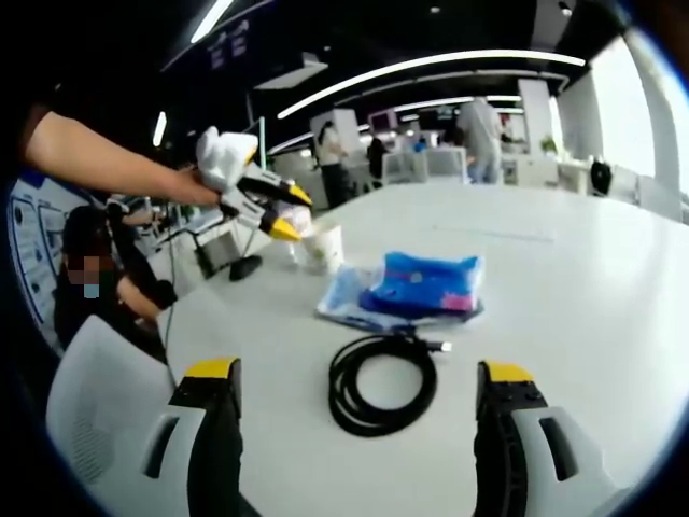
[request] Is the paper cup farther from or closer to the camera than the white strip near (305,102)? State which.
[reply] closer
[request] Is the paper cup narrow enough for a 3 centimeters grip? Answer yes or no.
[reply] no
[request] I need the image direction: is the paper cup up or down from the white strip in this shot?
[reply] down
